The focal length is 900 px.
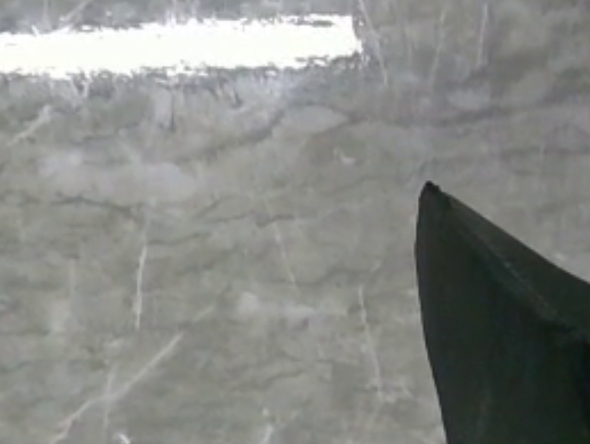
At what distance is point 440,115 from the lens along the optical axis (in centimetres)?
22.6

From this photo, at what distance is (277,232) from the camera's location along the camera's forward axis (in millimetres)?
256

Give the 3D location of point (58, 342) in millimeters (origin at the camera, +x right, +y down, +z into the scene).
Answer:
(-78, 39, 298)

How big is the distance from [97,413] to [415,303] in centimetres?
12.1

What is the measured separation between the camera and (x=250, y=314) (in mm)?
272

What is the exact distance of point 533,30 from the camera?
0.689ft

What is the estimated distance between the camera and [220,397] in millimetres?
291

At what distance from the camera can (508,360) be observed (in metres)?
0.103

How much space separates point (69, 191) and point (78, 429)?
0.093 metres

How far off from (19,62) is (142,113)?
40mm

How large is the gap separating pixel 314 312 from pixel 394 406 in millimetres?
37

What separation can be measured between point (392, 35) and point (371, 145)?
3.1 cm

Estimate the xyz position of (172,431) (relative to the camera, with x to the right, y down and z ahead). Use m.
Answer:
(-0.041, 0.068, 0.304)

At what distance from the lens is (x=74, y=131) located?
25.7cm

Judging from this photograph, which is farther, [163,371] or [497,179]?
[163,371]

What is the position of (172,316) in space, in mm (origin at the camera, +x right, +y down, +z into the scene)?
(-38, 29, 280)

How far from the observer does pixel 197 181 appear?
0.834 feet

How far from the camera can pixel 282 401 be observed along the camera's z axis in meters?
0.284

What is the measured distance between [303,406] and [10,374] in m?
0.104
